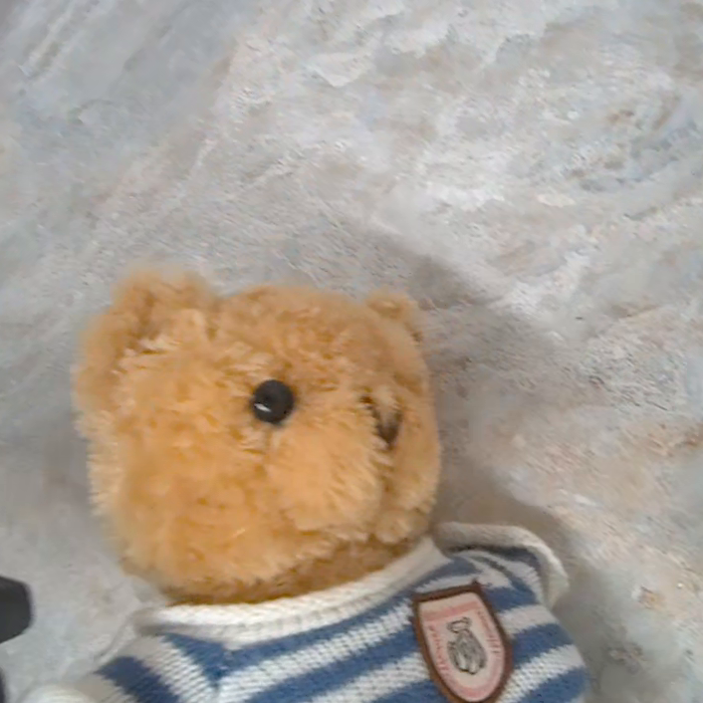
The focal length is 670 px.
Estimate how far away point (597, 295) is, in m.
0.299
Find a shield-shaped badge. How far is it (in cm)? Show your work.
Pixel: (455, 622)
Edge pixels: (426, 664), (502, 626)
Size in the image = sqrt((502 - 426)^2 + (664 - 626)^2) = 85 px
Real size: about 2.7 cm
Distance = focal length * real size / size in the image = 670 * 2.7 / 85 = 21.3 cm
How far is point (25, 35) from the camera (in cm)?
49.4
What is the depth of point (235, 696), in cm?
18.1
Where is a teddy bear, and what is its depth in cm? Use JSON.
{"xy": [355, 626], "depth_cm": 19.5}
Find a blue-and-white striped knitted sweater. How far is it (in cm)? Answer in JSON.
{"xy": [309, 668], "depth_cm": 18.6}
